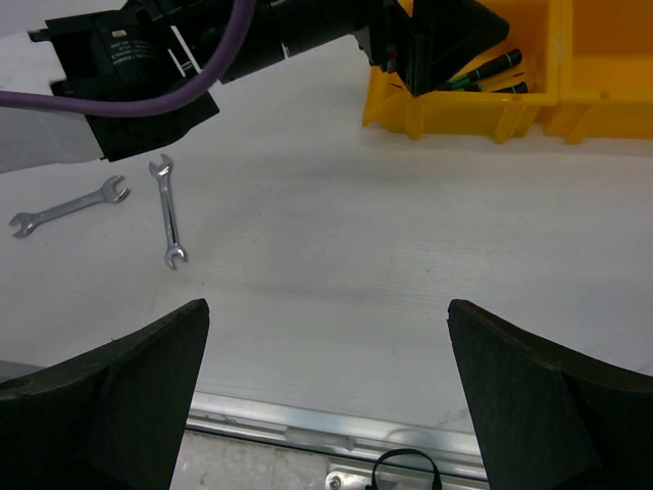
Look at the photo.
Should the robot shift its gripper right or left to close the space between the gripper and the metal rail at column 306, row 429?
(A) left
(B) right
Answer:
(A)
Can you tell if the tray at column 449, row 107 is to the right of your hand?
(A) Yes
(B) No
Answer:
(A)
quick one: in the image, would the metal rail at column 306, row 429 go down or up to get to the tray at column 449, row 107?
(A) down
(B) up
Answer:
(B)
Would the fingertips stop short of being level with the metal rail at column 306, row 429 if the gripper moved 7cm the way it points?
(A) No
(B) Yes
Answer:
(A)
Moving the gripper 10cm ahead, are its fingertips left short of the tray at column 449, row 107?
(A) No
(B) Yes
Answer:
(B)
